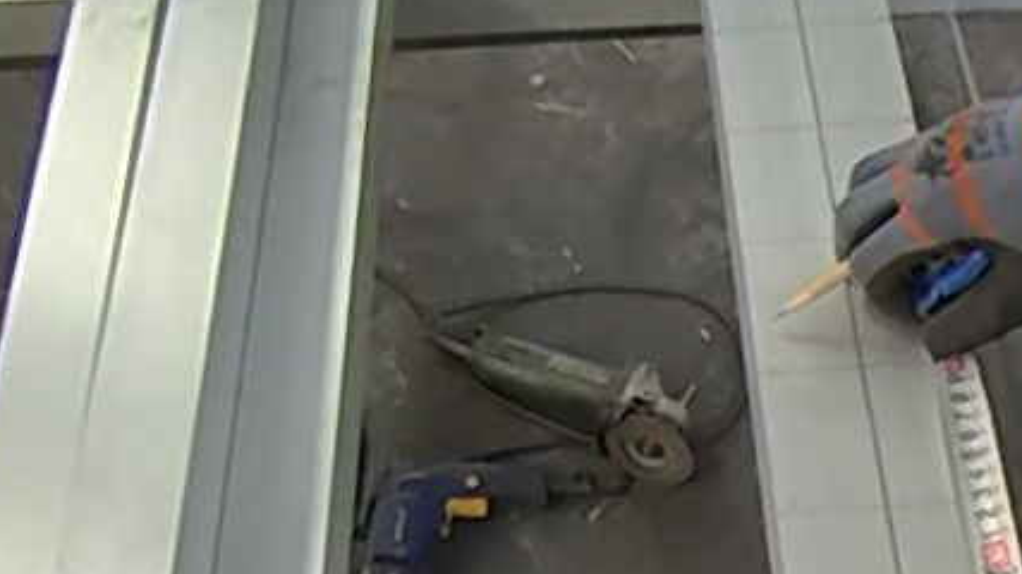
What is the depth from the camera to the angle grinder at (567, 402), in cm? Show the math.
Opposite edges: (433, 331), (680, 485)
Physical span parallel to the image plane ≈ 30.1 cm
Span in the image = √((680 - 433)² + (485 - 331)²) = 291 px
Focal length ≈ 1370 px
Depth = focal length · physical span / span in the image = 1370 · 30.1 / 291 = 141.7 cm
